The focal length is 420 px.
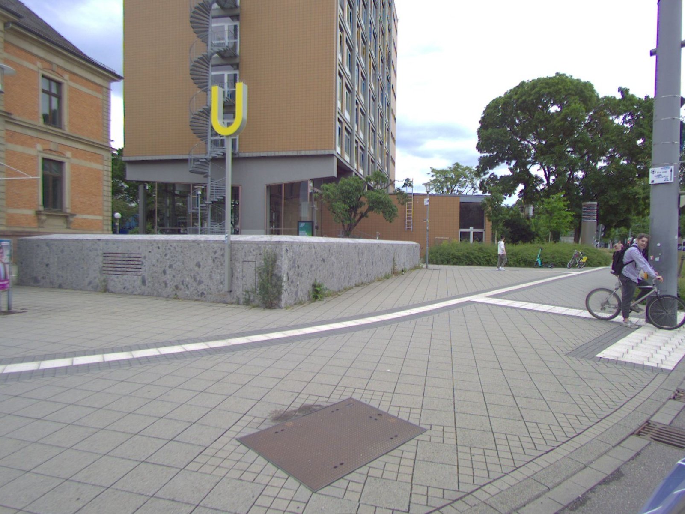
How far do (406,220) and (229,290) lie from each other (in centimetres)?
2665

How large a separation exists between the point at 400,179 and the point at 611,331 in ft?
81.0

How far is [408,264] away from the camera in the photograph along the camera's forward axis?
19.2m

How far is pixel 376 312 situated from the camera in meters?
8.40

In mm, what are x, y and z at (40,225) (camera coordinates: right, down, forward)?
(-15242, -1540, 21760)

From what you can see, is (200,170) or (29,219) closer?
(29,219)

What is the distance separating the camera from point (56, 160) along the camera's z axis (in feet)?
74.3

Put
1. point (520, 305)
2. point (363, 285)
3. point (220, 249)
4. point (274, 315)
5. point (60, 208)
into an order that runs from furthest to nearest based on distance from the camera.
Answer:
1. point (60, 208)
2. point (363, 285)
3. point (520, 305)
4. point (220, 249)
5. point (274, 315)

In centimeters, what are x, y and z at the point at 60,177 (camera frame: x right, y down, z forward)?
(-1515, -413, 2308)

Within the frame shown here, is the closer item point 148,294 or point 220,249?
point 220,249

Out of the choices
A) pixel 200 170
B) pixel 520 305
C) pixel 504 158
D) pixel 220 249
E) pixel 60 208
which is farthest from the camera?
pixel 504 158

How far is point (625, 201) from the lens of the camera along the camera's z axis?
39747mm

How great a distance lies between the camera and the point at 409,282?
13964 millimetres

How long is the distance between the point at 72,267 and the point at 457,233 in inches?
1111

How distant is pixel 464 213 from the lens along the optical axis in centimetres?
4013

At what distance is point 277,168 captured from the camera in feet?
106

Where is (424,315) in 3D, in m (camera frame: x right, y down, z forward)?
(1.61, 1.10, 8.29)

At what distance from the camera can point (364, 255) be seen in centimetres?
1341

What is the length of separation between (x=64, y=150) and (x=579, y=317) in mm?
25393

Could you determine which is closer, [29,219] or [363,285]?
[363,285]

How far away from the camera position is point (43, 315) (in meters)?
7.34

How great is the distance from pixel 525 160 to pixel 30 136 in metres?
46.7

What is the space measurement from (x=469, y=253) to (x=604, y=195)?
22.8m
